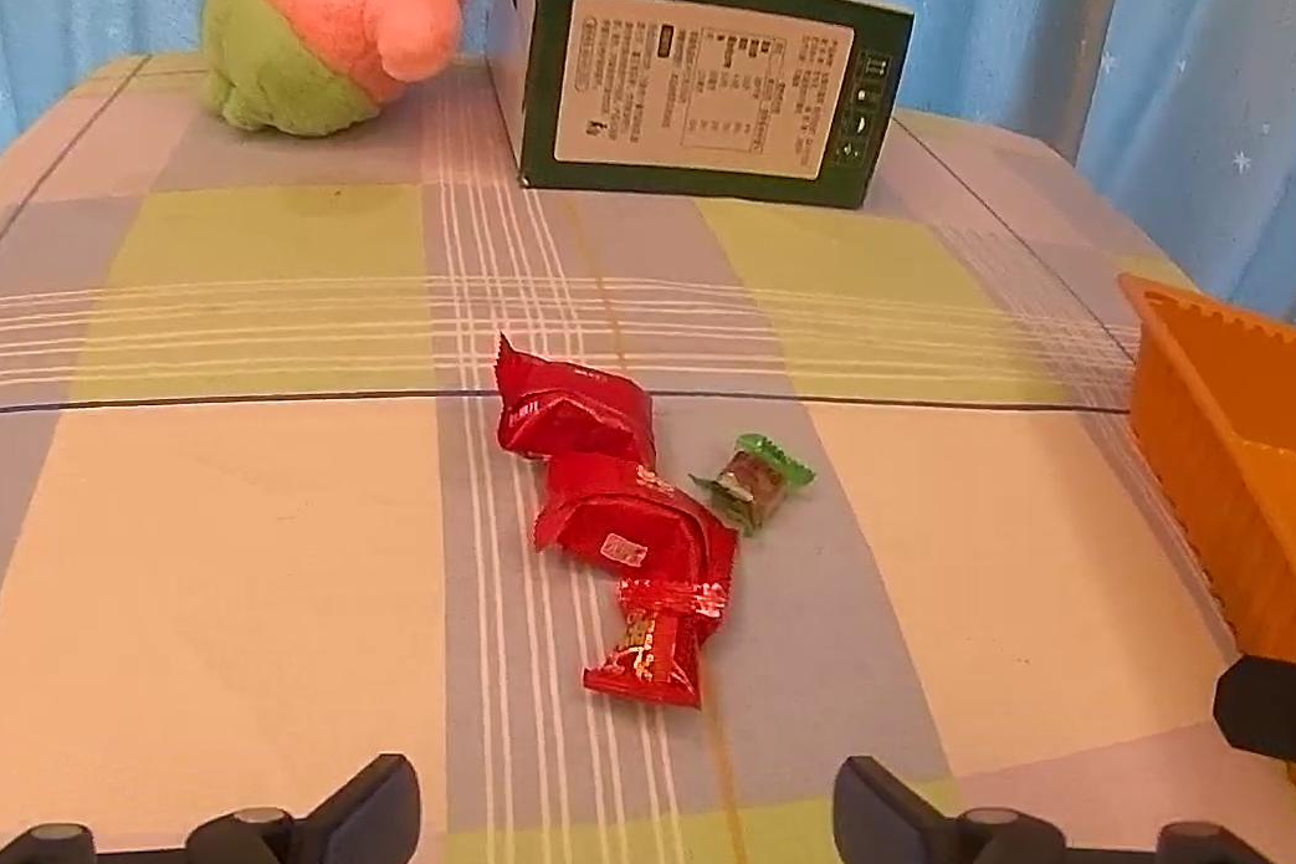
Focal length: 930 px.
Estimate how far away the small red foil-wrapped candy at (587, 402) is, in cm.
32.2
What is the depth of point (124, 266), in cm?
36.6
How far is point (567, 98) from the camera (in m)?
0.431
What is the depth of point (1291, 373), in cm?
40.2
